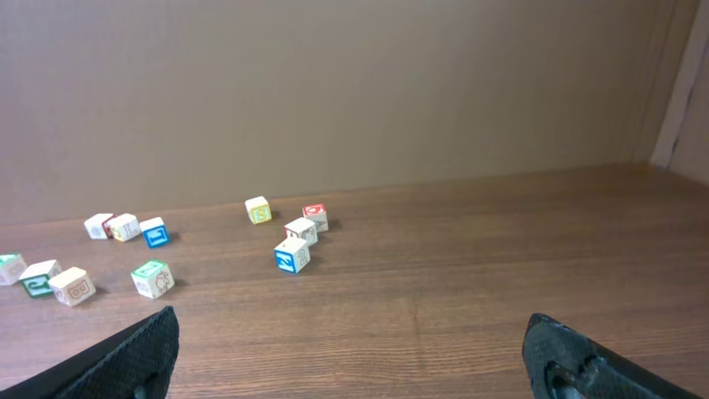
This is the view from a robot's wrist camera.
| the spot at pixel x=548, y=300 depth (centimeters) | 36 |
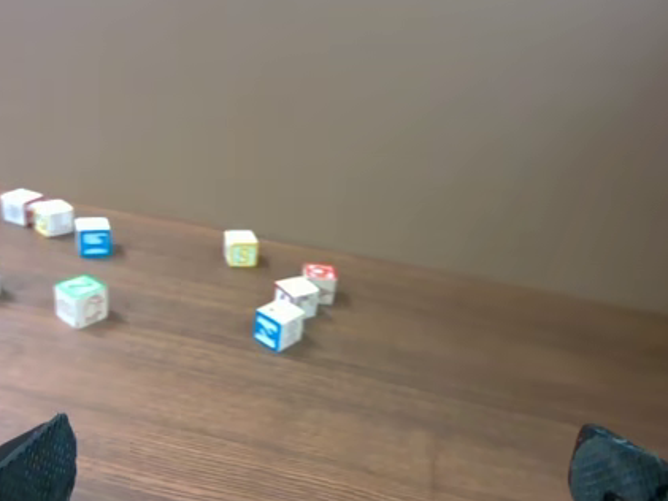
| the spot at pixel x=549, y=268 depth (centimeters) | 64 |
